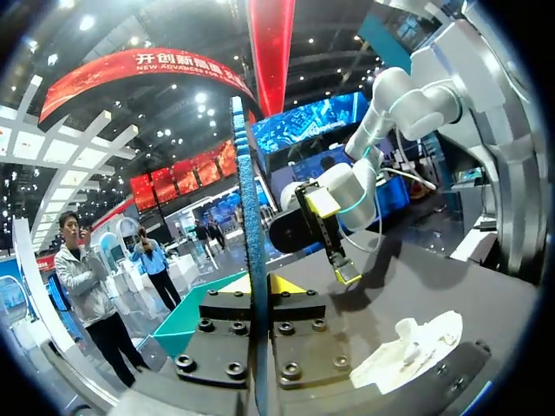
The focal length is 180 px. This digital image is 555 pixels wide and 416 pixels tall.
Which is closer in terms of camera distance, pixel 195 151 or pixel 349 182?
pixel 349 182

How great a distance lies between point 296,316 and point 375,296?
494 millimetres

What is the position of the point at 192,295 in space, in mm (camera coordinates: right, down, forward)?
(-338, 374, 660)

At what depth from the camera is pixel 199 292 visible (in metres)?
0.698

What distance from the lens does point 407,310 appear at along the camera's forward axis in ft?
0.972

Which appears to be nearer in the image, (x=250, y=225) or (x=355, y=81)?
(x=250, y=225)

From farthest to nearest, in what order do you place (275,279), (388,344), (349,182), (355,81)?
(355,81) → (349,182) → (388,344) → (275,279)

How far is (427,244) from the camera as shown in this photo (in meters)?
1.473

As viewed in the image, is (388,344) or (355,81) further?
(355,81)

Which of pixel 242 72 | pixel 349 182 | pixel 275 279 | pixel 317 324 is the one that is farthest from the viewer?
pixel 242 72

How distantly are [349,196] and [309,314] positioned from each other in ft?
1.107

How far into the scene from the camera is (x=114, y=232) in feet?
14.246

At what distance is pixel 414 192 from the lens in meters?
2.843

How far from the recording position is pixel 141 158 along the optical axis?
16.517ft

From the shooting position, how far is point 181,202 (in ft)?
19.787

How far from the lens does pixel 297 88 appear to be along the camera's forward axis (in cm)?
481.9

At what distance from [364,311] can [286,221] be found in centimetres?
35.3

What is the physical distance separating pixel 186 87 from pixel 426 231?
563.6cm

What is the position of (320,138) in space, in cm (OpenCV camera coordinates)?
(78.2, -111.9, 274.4)

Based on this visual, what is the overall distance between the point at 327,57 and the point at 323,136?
3.343 m

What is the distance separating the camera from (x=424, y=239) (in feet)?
5.240

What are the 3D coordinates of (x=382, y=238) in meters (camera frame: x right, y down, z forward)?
(0.514, 0.145, 0.732)

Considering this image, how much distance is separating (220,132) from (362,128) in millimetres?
6198
